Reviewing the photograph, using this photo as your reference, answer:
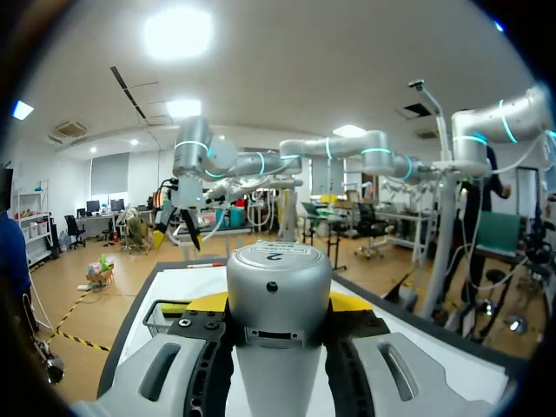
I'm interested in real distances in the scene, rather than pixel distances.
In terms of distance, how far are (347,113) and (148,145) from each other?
4864 mm

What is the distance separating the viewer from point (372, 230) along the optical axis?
2943mm

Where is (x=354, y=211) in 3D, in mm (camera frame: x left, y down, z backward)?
(-1627, -80, -3920)

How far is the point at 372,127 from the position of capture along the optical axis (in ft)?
11.440

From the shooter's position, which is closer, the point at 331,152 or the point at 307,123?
the point at 331,152

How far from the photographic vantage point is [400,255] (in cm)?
270.5

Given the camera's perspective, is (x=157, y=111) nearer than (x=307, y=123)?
Yes

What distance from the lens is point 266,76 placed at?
1954mm

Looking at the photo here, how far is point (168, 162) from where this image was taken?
4.243m

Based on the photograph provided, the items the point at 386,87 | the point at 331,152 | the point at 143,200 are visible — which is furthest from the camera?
the point at 143,200

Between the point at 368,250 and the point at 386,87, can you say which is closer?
the point at 386,87

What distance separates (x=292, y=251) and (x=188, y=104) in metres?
3.371

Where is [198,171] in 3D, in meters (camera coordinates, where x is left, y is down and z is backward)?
(0.220, -0.114, -0.440)

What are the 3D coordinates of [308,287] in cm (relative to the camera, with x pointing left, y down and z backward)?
(-1.1, 2.9, -6.9)

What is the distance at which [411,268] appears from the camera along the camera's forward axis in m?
2.163

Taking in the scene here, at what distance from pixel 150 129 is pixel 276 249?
14.278 ft

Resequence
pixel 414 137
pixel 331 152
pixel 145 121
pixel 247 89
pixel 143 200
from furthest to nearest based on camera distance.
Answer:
1. pixel 143 200
2. pixel 414 137
3. pixel 145 121
4. pixel 247 89
5. pixel 331 152

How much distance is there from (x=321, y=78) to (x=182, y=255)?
142.30 inches

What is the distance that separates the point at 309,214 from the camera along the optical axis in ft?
8.866

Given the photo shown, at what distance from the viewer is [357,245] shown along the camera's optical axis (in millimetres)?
3544

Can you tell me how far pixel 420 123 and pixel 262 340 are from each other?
438.7 cm

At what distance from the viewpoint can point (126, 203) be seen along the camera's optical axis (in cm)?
379.5

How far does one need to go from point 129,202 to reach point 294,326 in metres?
5.770
